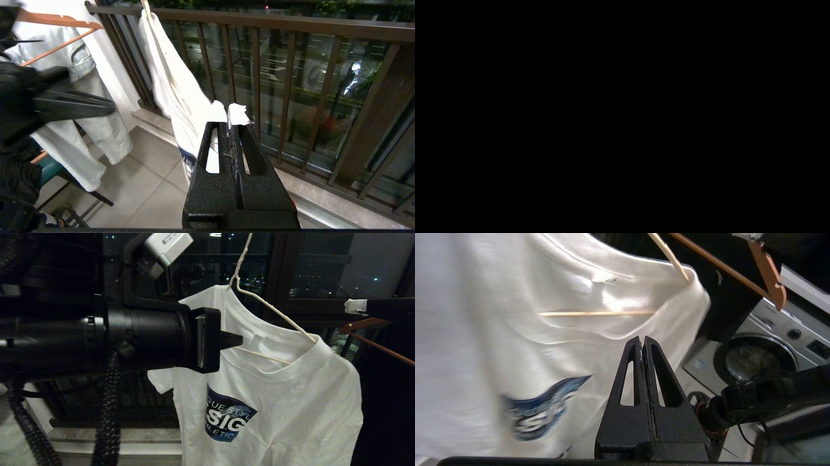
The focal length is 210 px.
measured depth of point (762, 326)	102.3 cm
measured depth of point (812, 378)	36.5 cm
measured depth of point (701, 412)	56.6 cm
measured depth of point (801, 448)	117.9 cm
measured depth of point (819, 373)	35.9 cm
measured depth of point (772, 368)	113.1 cm
